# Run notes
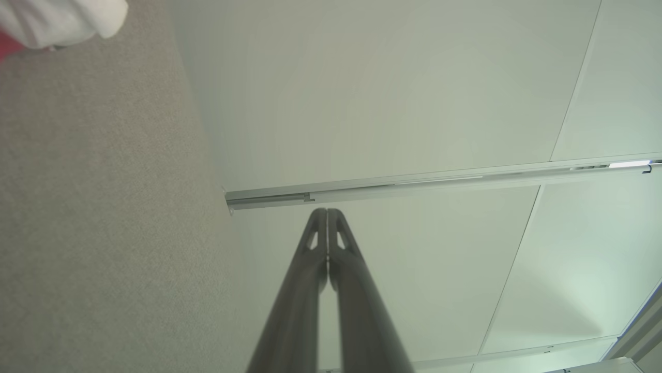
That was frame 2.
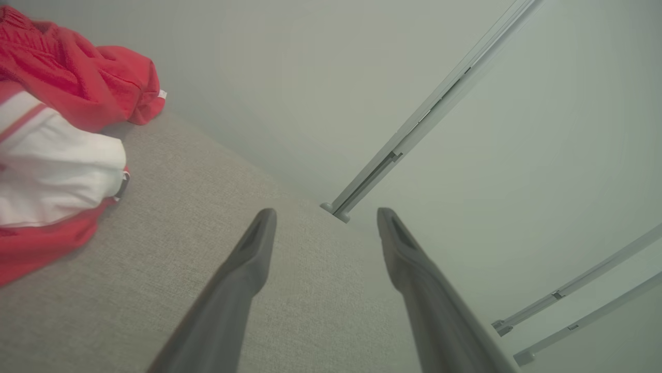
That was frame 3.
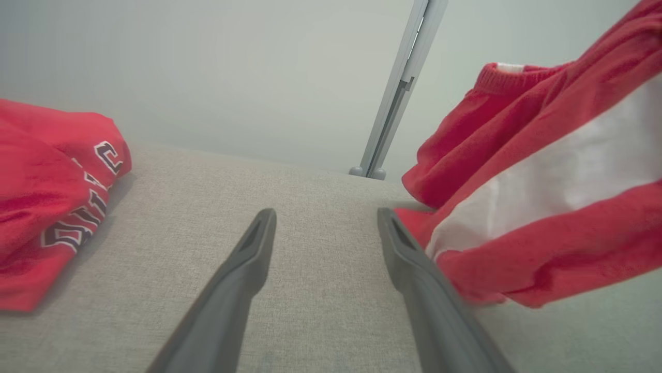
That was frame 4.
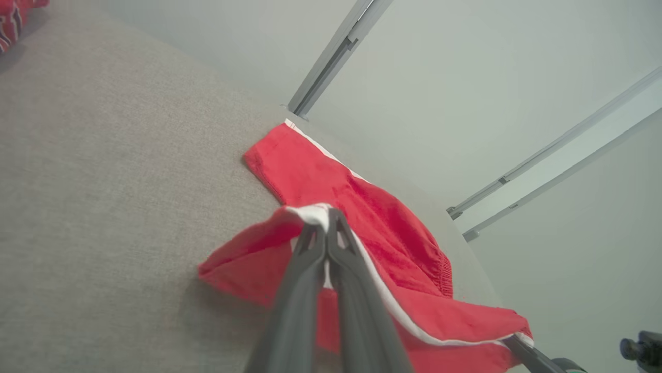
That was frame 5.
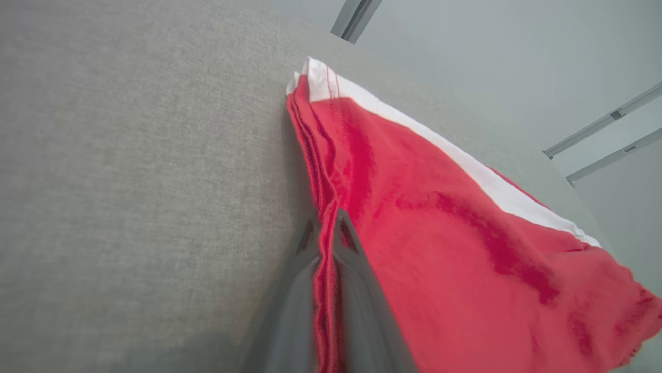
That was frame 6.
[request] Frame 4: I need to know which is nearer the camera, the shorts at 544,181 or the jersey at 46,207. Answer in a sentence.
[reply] It's the shorts.
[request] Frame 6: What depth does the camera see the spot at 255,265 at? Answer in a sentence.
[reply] It's 9.7 centimeters away.
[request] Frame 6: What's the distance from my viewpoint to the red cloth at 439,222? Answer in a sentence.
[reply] It's 13.4 centimeters away.
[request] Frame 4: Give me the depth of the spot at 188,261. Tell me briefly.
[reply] About 20.6 centimeters from the camera.
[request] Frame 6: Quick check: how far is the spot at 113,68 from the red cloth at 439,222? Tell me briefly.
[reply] 17.3 centimeters
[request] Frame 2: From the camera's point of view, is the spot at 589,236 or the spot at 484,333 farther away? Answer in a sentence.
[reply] My answer is the spot at 484,333.
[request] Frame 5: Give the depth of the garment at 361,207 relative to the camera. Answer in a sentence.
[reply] It's roughly 34.3 centimeters from the lens.
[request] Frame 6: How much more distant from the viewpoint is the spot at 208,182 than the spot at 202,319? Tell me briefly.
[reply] By about 2.4 centimeters.
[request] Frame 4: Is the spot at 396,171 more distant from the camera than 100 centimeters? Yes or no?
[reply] No.
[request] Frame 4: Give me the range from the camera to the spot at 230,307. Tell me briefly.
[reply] Close to 6.4 centimeters.
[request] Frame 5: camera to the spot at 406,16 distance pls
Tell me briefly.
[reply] Around 64.6 centimeters.
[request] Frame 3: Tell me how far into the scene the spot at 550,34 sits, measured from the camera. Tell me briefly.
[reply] Estimated at 58.3 centimeters.
